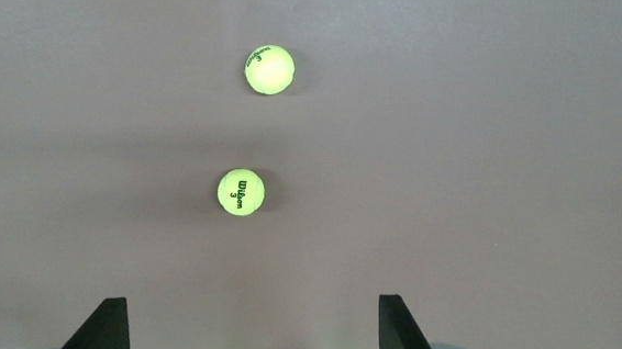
Please report the distance between the fingertips and the ball at (270, 64). Give it in centimeters. Answer: 44.2 cm, roughly.
